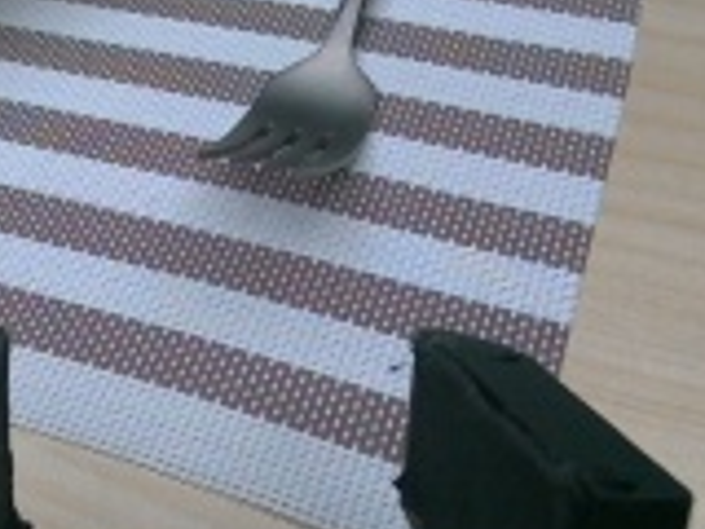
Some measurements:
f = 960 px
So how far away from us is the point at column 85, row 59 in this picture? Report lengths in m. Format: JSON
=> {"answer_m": 0.206}
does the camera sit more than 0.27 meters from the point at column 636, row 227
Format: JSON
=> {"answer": false}
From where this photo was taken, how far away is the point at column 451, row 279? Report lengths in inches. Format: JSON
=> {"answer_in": 6.8}
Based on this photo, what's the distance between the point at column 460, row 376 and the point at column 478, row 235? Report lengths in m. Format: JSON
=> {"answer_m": 0.089}
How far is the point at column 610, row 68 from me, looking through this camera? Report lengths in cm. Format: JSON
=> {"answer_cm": 21.0}
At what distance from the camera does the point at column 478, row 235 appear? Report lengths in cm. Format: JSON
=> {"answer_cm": 18.0}
